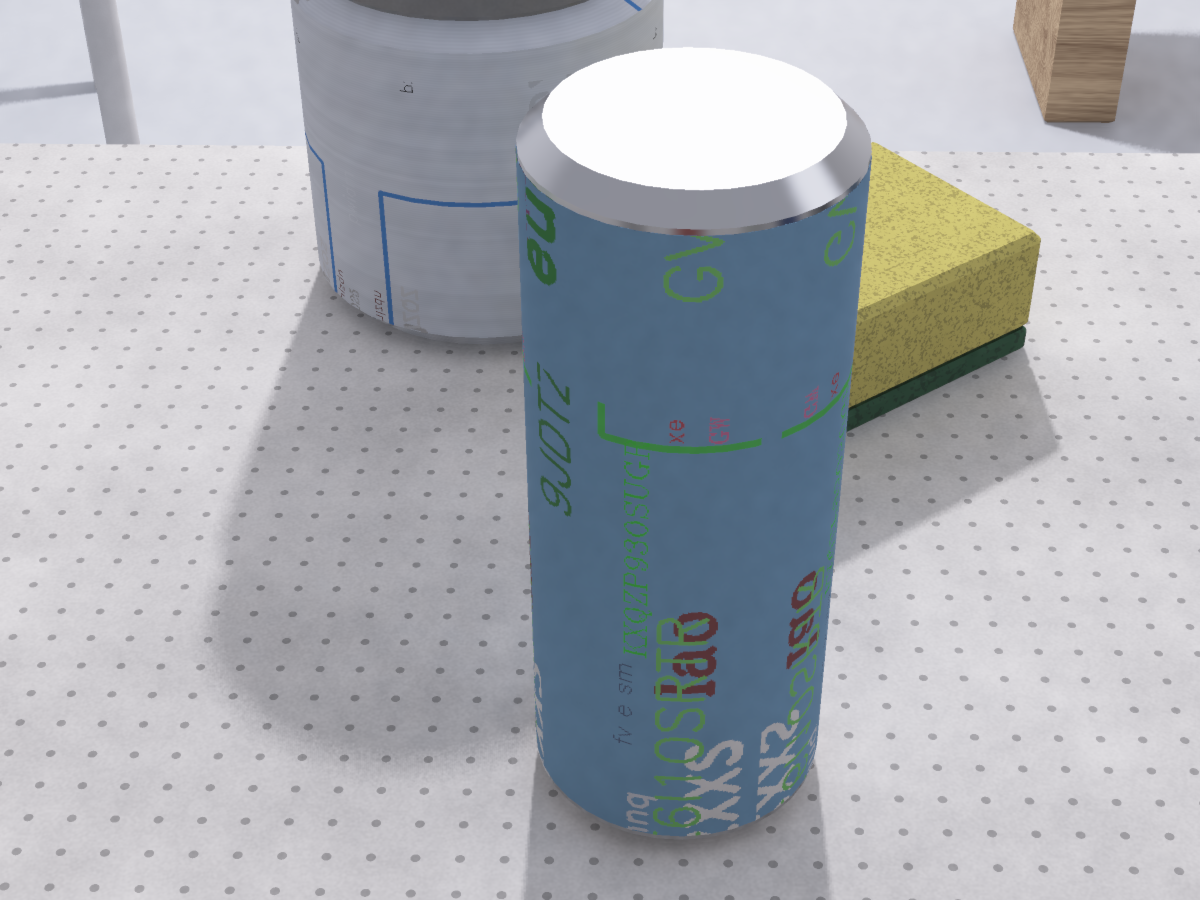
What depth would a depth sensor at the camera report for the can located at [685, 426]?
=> 283 millimeters
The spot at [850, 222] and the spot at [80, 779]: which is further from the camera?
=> The spot at [80, 779]
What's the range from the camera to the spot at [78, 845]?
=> 343 millimeters
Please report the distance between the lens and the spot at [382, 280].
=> 461 millimeters
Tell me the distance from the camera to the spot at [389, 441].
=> 439 millimeters
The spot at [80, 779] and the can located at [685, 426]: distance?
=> 148 millimeters
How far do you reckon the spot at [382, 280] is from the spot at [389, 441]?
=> 45 millimeters
